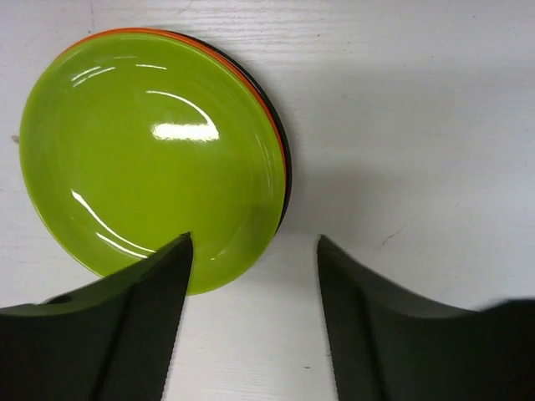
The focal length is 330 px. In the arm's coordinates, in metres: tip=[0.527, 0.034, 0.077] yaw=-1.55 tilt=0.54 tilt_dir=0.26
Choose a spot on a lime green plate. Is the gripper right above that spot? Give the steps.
Lime green plate: at (149, 145)
Going straight down, the gripper lands at: (266, 209)
Gap right in the picture ≈ -0.072 m
Gap up in the picture ≈ 0.033 m
Picture right, in the arm's axes = (cos(yaw), sin(yaw)) = (cos(-1.55), sin(-1.55)) = (0.021, -1.000)
Picture up, in the arm's axes = (-sin(yaw), cos(yaw)) = (1.000, 0.021)
Move = gap right · picture right + gap up · picture up = -0.072 · (0.021, -1.000) + 0.033 · (1.000, 0.021) = (0.031, 0.073) m
New position = tip + move = (0.527, 0.034) + (0.031, 0.073) = (0.558, 0.107) m
Length of the move = √(0.031² + 0.073²) = 0.079 m
Lined up (within 0.02 m)? 0.079 ≥ 0.02, so no
